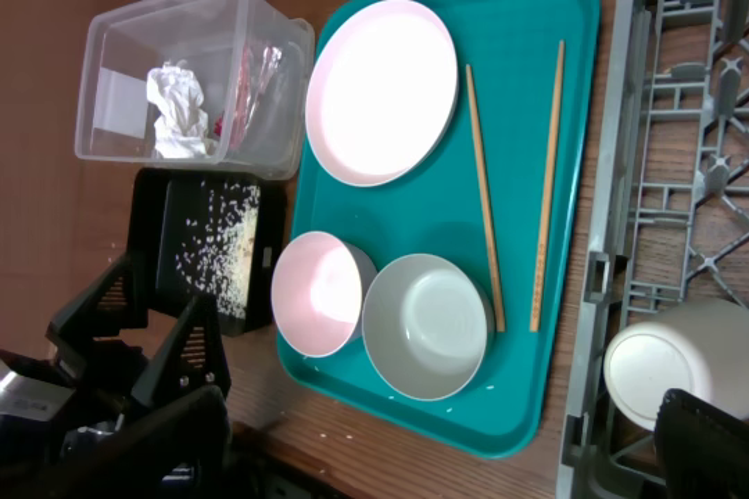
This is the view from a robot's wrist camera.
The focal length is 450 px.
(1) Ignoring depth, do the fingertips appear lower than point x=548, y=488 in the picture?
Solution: No.
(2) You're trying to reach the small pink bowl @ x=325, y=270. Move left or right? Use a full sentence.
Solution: From the hand's current position, the small pink bowl @ x=325, y=270 is to the left.
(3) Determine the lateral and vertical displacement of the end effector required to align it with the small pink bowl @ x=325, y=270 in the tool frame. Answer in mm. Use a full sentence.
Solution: The in-plane displacement from the gripper axis to the small pink bowl @ x=325, y=270 amounts to 124 mm left and 150 mm down.
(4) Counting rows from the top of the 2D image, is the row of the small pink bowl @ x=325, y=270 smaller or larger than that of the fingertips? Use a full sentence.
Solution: The row number is smaller for the small pink bowl @ x=325, y=270.
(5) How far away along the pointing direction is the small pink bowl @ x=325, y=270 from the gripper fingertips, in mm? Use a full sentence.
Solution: For the fingertips to be even with the small pink bowl @ x=325, y=270, the arm must advance 352 mm.
